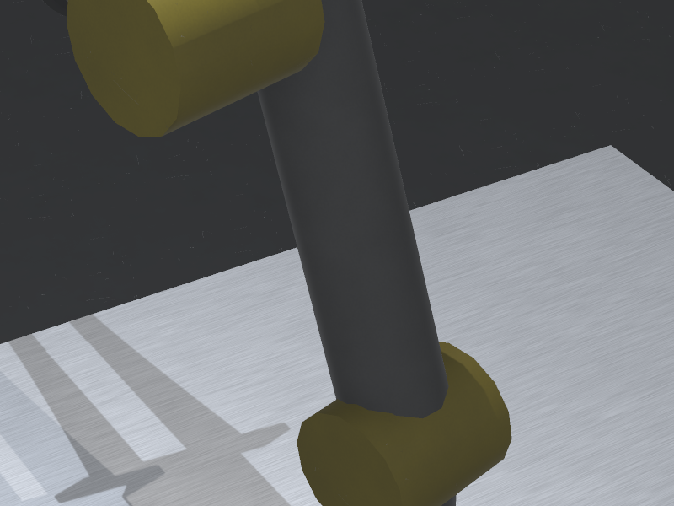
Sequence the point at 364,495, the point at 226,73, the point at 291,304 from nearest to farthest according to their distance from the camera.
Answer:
the point at 226,73
the point at 364,495
the point at 291,304

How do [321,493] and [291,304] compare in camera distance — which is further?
[291,304]

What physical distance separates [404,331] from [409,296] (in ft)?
0.048

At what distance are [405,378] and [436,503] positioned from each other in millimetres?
58

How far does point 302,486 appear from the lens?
2.867 feet

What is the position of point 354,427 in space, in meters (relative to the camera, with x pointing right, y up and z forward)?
(0.007, -0.071, 0.641)

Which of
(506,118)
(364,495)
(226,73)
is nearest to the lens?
(226,73)

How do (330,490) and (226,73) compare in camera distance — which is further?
(330,490)

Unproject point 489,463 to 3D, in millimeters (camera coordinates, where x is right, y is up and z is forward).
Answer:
(65, -90, 680)

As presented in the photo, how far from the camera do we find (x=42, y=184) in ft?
7.547

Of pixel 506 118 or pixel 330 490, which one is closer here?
pixel 330 490

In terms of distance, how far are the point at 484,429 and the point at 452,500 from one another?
4.0cm

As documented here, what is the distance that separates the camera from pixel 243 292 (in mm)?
1019

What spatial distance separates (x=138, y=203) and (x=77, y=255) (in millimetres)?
147

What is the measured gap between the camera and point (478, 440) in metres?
0.665

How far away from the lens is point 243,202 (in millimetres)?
2264

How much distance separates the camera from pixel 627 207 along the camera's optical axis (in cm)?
110.1

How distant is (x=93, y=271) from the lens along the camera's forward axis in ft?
6.978

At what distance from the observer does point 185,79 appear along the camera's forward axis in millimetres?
532

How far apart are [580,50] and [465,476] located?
2.055 meters

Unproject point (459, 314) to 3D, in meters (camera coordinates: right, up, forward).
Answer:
(0.078, -0.039, 1.001)

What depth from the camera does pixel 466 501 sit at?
86.5cm
